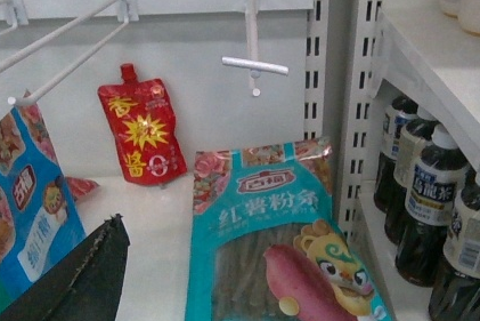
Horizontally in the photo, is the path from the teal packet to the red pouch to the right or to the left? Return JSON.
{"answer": "left"}
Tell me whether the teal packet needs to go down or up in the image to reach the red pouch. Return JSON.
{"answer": "up"}
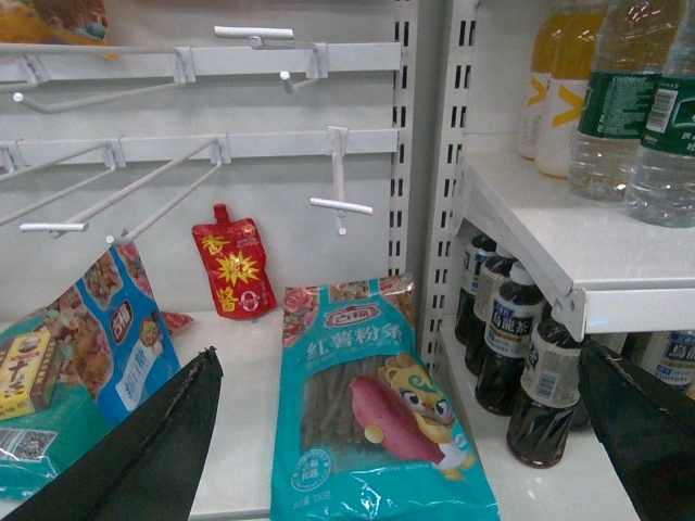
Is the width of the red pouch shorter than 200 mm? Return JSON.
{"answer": true}
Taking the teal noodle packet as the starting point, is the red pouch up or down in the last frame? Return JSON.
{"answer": "up"}
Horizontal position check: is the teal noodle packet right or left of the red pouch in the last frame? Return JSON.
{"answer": "right"}
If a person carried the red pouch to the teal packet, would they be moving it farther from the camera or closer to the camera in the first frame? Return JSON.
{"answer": "closer"}
